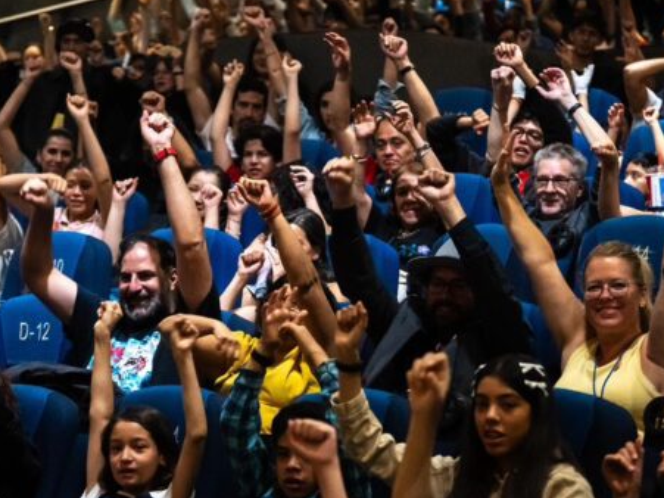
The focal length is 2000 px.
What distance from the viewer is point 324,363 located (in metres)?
4.15

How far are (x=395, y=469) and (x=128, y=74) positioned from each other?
4791 millimetres

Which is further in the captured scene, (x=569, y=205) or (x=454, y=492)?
(x=569, y=205)

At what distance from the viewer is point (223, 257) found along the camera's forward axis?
19.8 feet

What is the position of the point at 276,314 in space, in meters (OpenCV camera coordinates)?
(-0.12, 0.14, 4.15)

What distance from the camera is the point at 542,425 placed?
3.44 m

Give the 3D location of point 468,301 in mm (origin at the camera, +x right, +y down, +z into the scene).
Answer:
(303, 116, 4448)

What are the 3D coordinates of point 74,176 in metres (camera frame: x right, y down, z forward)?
(-0.87, -0.25, 6.73)

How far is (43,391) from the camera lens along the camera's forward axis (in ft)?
15.2

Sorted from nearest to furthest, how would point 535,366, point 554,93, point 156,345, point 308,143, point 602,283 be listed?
point 535,366, point 602,283, point 156,345, point 554,93, point 308,143

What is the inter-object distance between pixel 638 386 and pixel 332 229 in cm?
101

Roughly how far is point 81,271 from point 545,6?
14.5 ft

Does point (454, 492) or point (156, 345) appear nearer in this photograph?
point (454, 492)

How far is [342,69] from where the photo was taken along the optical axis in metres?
6.97

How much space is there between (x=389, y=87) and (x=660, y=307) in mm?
3995

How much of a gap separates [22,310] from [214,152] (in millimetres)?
2177

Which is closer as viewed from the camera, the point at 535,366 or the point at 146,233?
the point at 535,366

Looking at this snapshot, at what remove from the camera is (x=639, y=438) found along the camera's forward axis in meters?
4.04

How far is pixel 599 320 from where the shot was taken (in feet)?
14.0

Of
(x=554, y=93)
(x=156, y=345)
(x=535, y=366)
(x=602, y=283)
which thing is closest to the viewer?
(x=535, y=366)

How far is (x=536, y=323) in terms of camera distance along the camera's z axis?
15.9ft

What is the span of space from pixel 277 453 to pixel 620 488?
2.57ft

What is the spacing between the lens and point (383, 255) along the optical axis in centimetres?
560
